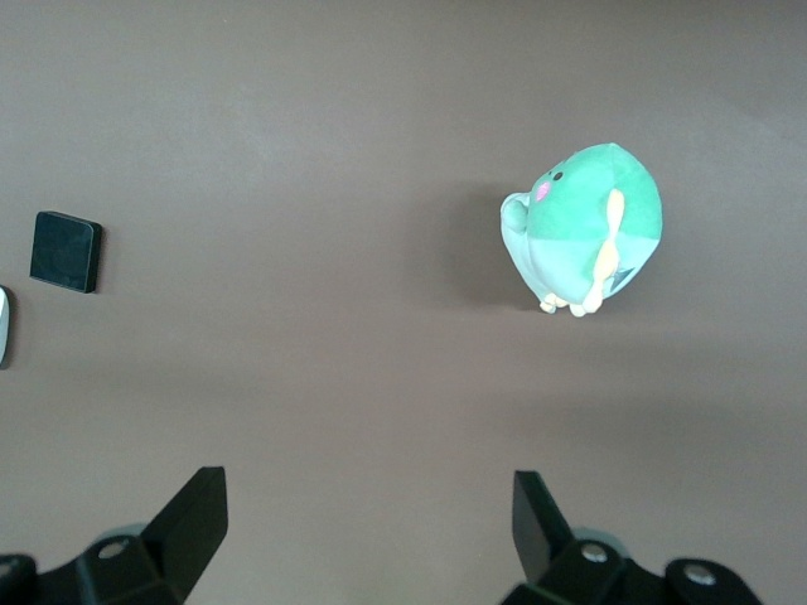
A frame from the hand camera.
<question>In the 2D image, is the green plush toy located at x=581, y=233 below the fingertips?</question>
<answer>No</answer>
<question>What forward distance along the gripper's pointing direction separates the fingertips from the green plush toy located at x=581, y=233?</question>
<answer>21.0 centimeters</answer>
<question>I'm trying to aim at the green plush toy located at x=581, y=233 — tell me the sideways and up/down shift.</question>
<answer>Right 14.4 centimeters, up 8.9 centimeters</answer>
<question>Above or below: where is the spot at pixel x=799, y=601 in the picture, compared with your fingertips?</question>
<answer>Below</answer>
